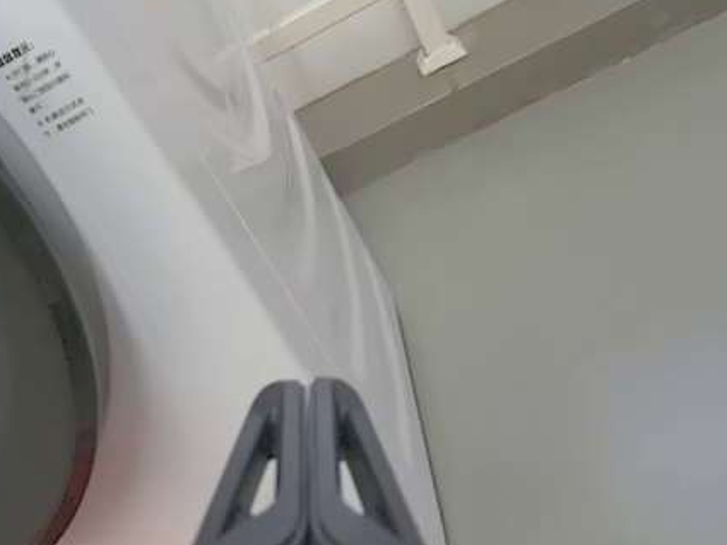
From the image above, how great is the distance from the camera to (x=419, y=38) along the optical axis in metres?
1.386

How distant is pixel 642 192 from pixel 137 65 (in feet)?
2.349

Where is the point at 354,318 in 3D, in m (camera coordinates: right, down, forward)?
(-0.010, 0.042, 0.737)

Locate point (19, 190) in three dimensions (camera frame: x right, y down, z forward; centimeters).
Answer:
(-17.7, -4.2, 41.9)

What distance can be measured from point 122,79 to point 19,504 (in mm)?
280

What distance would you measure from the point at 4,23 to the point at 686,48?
3.574ft

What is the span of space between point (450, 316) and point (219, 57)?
1.430 feet

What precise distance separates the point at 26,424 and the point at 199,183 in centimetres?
18.1

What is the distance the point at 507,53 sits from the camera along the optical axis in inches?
52.78

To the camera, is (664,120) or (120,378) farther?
(664,120)

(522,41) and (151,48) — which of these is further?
(522,41)

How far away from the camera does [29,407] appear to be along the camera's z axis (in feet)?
1.587

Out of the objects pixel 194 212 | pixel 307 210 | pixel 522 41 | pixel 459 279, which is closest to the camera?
pixel 194 212

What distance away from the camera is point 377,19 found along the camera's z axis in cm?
144.5

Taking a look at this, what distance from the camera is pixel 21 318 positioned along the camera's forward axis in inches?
17.89

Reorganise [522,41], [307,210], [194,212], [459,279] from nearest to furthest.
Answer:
[194,212] < [307,210] < [459,279] < [522,41]

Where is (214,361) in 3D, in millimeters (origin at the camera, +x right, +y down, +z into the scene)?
(-94, 56, 516)

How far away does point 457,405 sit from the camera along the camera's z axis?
86.2 centimetres

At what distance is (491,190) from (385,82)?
0.350 m

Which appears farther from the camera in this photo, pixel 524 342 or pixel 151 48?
pixel 524 342

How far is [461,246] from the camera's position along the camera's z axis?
1112 millimetres

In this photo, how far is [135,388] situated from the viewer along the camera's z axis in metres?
0.521

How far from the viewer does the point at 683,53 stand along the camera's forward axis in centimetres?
126.2
